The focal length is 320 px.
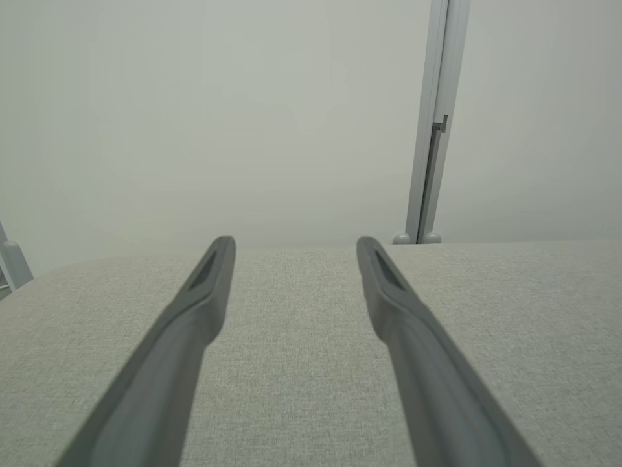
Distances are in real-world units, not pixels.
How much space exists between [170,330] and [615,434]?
0.895ft

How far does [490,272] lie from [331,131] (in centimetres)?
39.7

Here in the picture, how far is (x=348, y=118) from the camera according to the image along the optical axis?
0.614m

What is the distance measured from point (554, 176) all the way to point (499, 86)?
240 mm

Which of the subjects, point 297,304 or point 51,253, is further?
point 51,253

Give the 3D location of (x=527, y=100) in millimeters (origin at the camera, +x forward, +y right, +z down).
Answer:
(601, 420, -259)

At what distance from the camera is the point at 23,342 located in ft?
0.932

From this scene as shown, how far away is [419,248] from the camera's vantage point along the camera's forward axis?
0.435 metres

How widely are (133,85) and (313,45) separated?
0.352 m

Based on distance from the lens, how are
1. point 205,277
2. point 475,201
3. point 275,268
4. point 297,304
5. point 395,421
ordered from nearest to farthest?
1. point 205,277
2. point 395,421
3. point 297,304
4. point 275,268
5. point 475,201

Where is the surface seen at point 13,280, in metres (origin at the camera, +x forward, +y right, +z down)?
(0.792, -0.777, 0.123)

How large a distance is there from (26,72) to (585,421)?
923 millimetres

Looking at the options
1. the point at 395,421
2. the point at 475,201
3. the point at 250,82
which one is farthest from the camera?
the point at 475,201

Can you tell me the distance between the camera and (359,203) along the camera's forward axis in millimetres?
693

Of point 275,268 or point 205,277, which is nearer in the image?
point 205,277

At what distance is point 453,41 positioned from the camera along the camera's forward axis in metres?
0.558

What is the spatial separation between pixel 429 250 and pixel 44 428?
42.1cm

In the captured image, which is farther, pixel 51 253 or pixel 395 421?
pixel 51 253

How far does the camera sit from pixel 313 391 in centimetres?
22.7

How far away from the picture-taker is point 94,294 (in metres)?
0.351

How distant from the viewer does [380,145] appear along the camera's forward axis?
63.7 centimetres

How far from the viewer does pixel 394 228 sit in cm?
72.0

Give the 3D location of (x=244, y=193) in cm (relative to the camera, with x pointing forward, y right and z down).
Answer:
(68.3, -14.3, -8.6)
